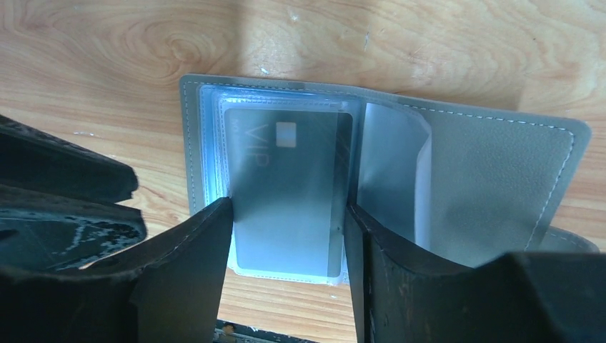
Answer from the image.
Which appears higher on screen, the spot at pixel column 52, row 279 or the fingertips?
The fingertips
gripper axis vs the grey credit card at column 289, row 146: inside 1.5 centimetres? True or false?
False
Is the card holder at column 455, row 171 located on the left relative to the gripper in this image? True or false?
False
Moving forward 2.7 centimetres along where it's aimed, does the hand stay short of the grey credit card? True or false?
False
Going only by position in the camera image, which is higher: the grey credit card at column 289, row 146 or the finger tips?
The grey credit card at column 289, row 146
